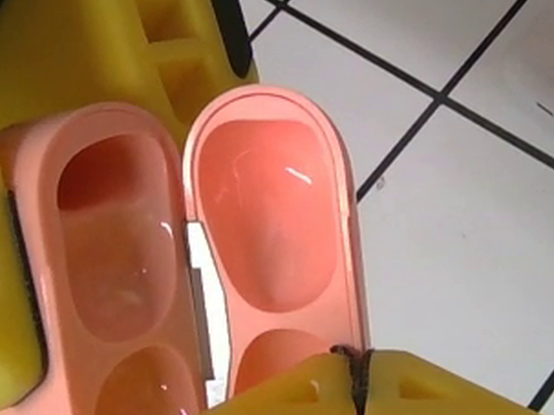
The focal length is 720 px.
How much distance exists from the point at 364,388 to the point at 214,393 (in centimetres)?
2.7

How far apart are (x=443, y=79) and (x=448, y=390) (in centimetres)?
23.4

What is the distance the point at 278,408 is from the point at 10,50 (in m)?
0.07

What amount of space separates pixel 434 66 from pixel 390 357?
230 mm

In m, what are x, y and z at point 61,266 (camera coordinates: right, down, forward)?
(-0.025, 0.007, 0.087)

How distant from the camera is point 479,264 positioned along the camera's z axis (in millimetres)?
261

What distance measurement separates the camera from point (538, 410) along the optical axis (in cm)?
23.5

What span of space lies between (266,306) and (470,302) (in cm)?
17.5

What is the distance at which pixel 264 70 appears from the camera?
0.33 meters

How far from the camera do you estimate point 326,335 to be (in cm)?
9.5

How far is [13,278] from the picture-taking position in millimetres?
87

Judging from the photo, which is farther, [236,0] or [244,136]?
[236,0]

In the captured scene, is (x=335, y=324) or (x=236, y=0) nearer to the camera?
(x=335, y=324)

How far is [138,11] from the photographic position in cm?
10.3

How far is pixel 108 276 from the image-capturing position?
0.309 ft

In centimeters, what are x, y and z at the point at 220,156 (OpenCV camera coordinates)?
(-0.7, -0.7, 9.7)

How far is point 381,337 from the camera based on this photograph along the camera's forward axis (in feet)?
0.87

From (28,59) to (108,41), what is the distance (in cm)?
1.8

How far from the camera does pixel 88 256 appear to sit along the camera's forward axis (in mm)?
93

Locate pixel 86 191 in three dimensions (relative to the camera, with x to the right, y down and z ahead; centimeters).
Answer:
(-2.4, -0.2, 9.3)
